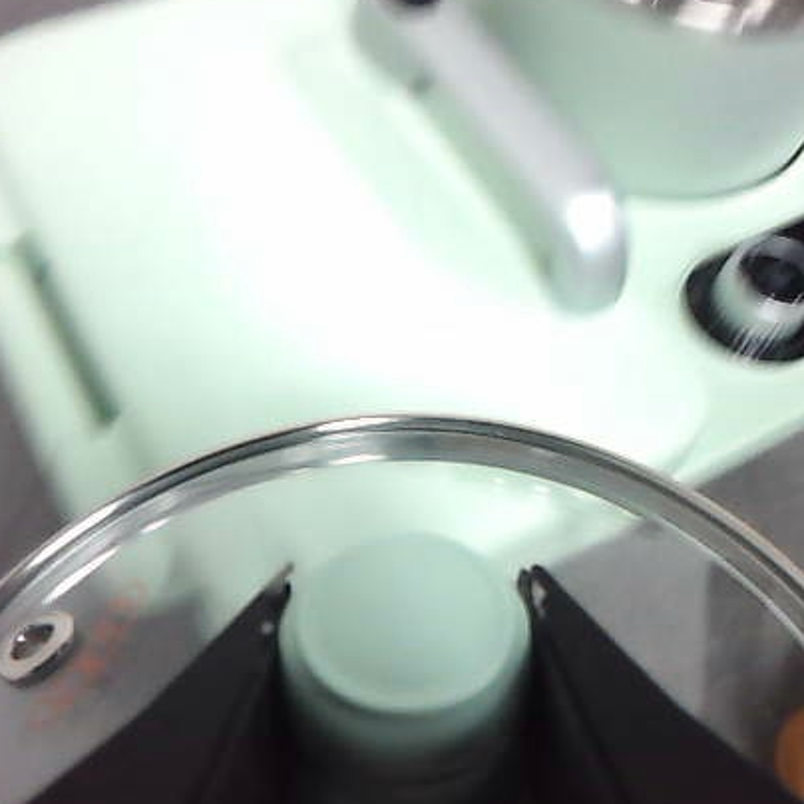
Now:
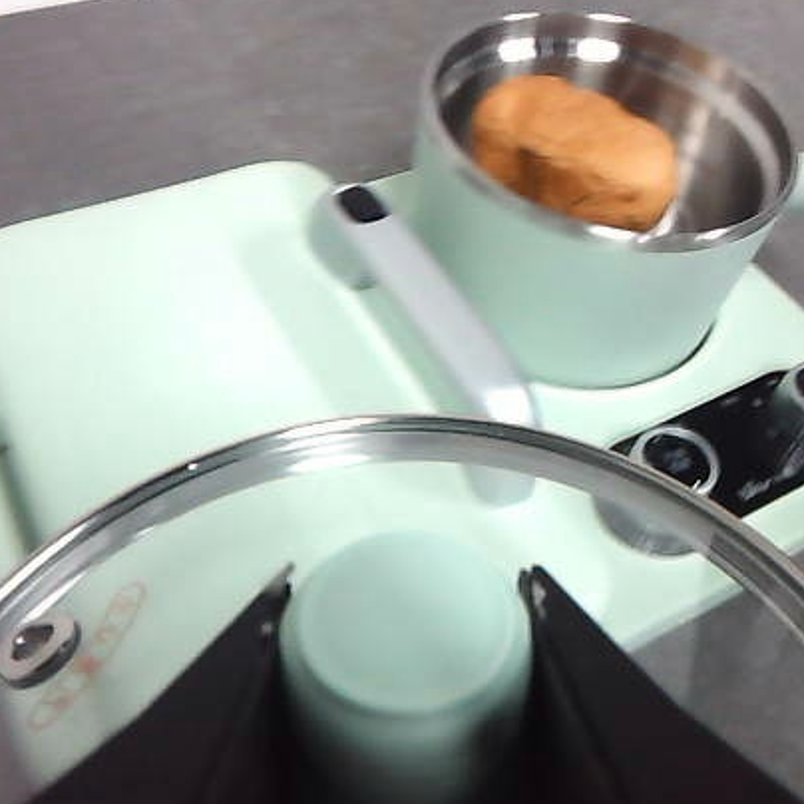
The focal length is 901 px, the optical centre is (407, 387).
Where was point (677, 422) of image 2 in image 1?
[776, 236]
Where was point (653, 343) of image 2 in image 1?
[750, 147]
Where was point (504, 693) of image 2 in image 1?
moved
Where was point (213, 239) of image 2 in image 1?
[252, 37]
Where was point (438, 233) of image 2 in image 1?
[507, 22]
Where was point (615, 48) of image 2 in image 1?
out of view
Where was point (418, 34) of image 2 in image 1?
out of view
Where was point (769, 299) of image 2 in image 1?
out of view
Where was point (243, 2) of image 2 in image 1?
out of view
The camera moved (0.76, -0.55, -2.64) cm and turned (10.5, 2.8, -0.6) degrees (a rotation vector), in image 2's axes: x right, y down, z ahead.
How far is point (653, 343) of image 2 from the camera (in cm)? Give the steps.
In image 1: (750, 147)
Lens distortion: small
With the camera's turn undone = (750, 147) rotated by (-10.5, -2.8, 0.6) degrees = (692, 323)
Disparity in x = 692 − 653 = 39 px
Pixels from centre = 692 − 407 = 285 px
Depth = (focal length × move right − pixels from centre × move ahead) / disparity = (901 × 0.76 − 285 × (-2.64)) / 39 = (684.76 − (-752.4)) / 39 = 1437.16 / 39 = 36.9 cm
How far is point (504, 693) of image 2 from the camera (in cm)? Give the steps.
In image 1: it moved, so can't triangulate
Depth by eye ≈ 9.8 cm
